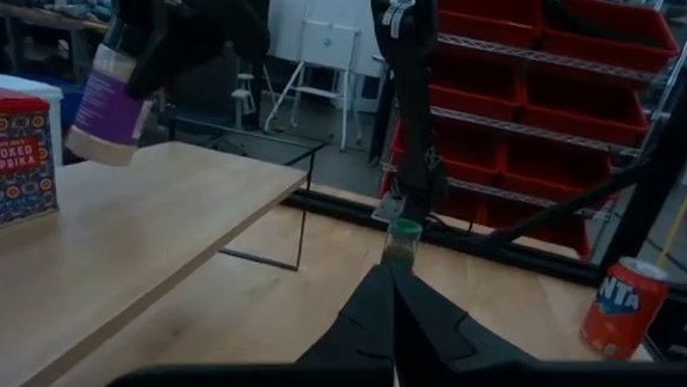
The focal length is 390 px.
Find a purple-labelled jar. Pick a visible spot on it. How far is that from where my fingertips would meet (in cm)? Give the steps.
Where the fingertips would meet: at (396, 286), depth: about 11.0 cm
Purple-labelled jar: at (107, 102), depth: about 30.4 cm
Forward = object depth - fingertip depth = 30.4 - 11.0 = 19.4 cm
Right of the fingertips: about -21.1 cm
Down from the fingertips: about -11.2 cm
Straight-line distance = sqrt(forward^2 + right^2 + down^2) = sqrt(19.4^2 + (-21.1)^2 + (-11.2)^2) = 30.8 cm
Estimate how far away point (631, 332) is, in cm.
49.1
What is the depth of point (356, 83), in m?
4.956
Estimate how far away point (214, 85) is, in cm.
323.4
